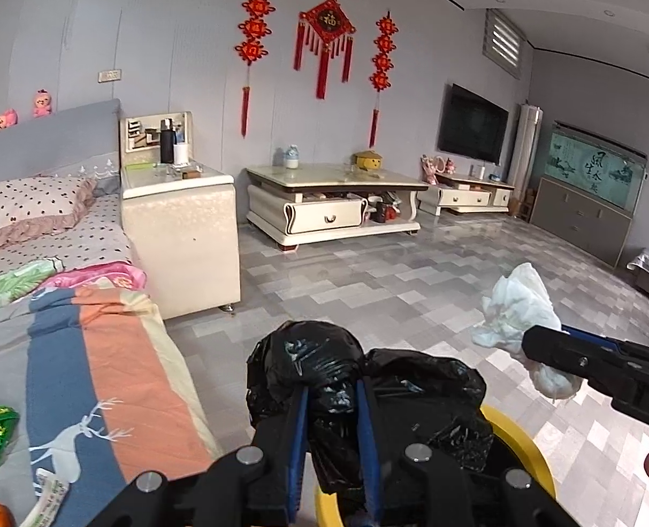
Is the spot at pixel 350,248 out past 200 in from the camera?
no
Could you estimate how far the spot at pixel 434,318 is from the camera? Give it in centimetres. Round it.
156 cm
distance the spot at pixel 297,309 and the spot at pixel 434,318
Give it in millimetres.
675 mm
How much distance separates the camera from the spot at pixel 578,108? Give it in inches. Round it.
133 in
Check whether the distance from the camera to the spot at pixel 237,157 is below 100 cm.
no
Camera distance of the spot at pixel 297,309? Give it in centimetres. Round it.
152 cm
